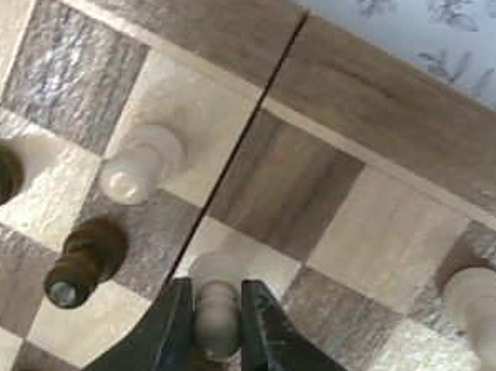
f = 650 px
camera-to-pale pawn near (x=150, y=158) distance:
0.145 m.
width of the pale pawn near (x=150, y=158):
0.011 m.
